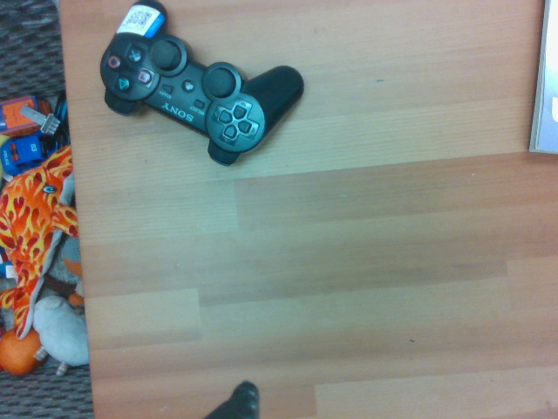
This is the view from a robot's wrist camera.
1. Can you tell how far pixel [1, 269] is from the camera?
86.0 centimetres
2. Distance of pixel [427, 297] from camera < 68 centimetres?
yep
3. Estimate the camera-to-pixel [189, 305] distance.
44.3 centimetres
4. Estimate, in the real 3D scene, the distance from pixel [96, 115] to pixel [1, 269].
54.0 centimetres
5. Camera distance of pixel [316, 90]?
44.2 centimetres
